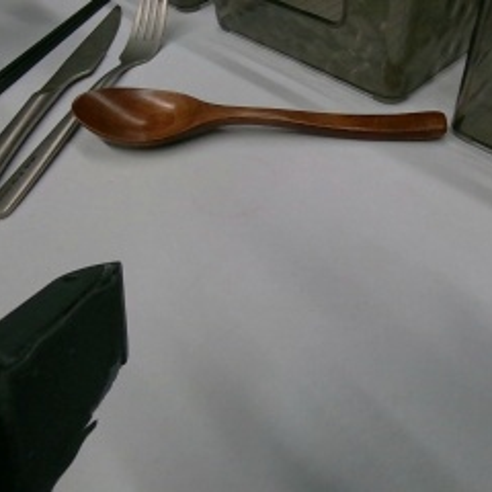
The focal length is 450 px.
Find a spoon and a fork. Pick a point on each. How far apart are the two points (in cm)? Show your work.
Spoon: pixel (136, 117), depth ≈ 21.7 cm
Fork: pixel (148, 25), depth ≈ 30.3 cm
Difference in the image plane ≈ 9.0 cm
Depth difference = 30.3 - 21.7 = 8.6 cm
Straight-line distance = sqrt(difference in the image plane^2 + depth difference^2) = sqrt(9.0^2 + 8.6^2) = 12.4 cm
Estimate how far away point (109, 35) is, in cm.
30.2
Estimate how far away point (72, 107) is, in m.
0.220
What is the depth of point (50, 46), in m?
0.300
